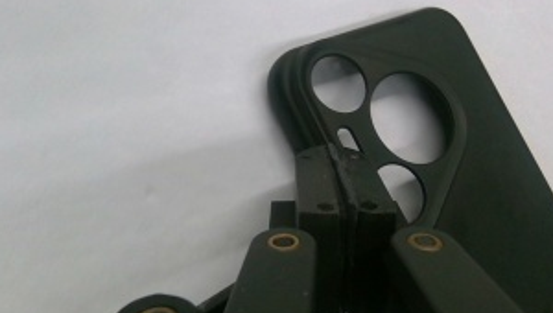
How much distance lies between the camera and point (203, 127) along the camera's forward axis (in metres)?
0.115

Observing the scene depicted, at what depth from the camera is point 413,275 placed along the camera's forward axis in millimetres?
65

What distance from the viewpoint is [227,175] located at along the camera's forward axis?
0.372ft

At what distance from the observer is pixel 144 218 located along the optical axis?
0.104 meters

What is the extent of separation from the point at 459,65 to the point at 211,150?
0.089 meters

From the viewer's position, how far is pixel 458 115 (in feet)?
0.406

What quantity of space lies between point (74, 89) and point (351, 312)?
0.292ft

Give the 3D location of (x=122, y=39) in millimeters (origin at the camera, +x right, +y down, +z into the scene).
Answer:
(-43, -33, 115)

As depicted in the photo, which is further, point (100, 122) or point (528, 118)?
point (528, 118)

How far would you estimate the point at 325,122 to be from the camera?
0.104 meters

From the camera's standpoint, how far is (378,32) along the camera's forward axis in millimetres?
126

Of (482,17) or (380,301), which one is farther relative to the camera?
(482,17)

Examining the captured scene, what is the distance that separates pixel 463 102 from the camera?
0.129 m

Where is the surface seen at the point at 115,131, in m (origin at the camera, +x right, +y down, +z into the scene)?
(-0.043, -0.006, 0.108)

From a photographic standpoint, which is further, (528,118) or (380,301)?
(528,118)

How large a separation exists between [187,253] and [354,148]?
0.175 ft

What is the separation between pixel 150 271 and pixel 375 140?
0.225ft
